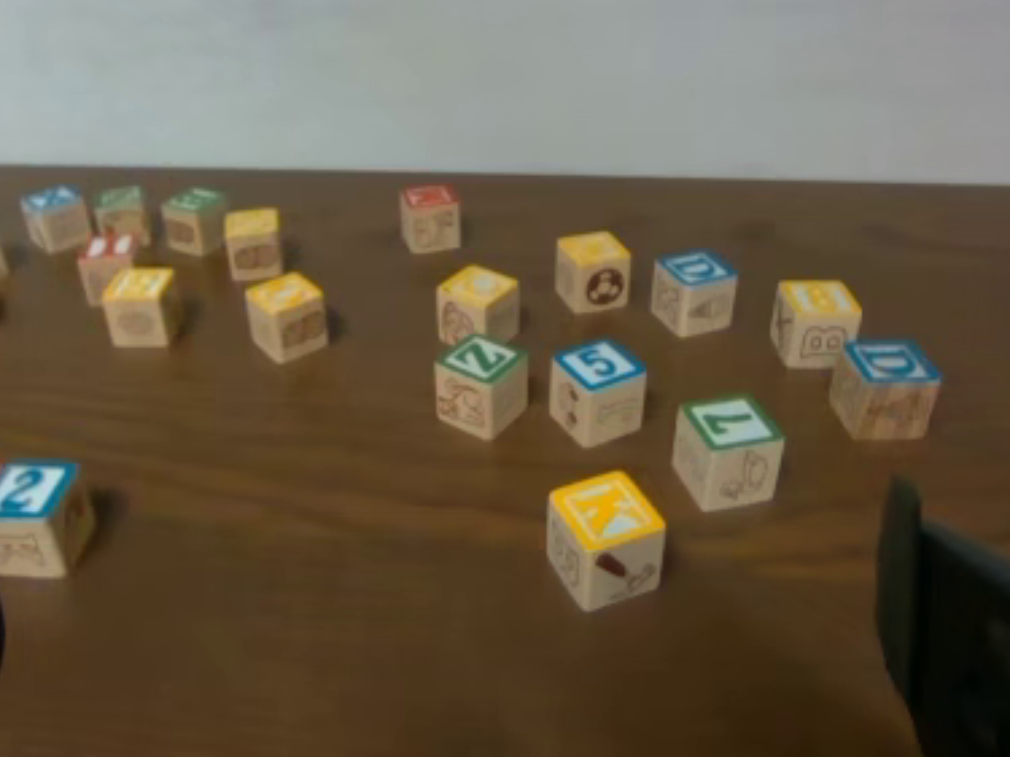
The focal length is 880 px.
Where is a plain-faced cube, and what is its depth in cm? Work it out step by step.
Pixel: (882, 378)
Endpoints: (886, 340), (886, 437)
Apparent size = 437 - 340 = 97 px
True size ≈ 4.1 cm
Depth = focal length × true size / apparent size = 880 × 4.1 / 97 = 37.2 cm
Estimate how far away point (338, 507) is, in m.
0.35
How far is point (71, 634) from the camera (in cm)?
30.2
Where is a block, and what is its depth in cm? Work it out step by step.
Pixel: (601, 526)
Endpoints: (586, 479), (625, 597)
Apparent size = √((625 - 586)² + (597 - 479)²) = 124 px
True size ≈ 4.1 cm
Depth = focal length × true size / apparent size = 880 × 4.1 / 124 = 29.1 cm
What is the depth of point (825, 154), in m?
0.58
